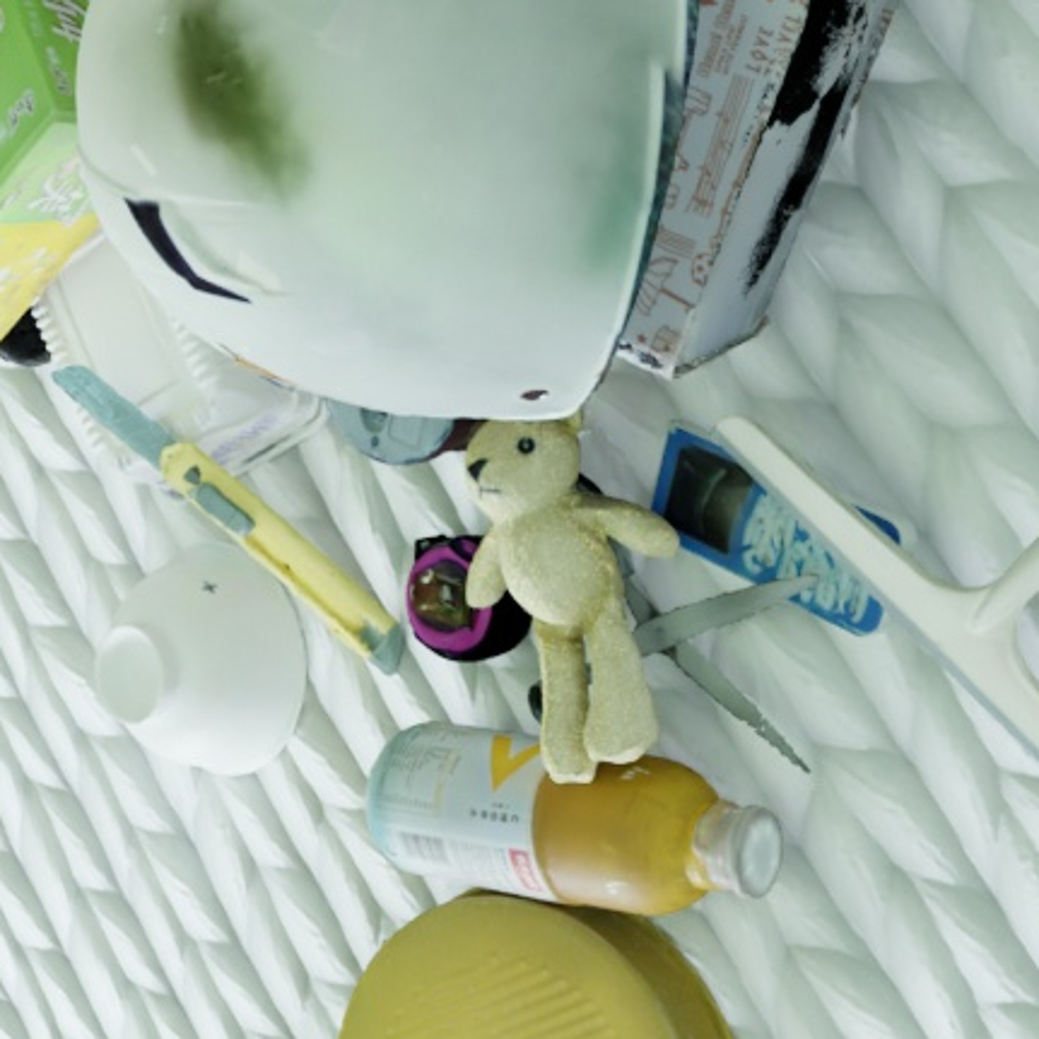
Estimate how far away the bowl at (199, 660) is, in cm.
109.2
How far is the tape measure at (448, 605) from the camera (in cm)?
98.4
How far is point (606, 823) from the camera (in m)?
0.899
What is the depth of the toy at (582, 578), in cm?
90.1
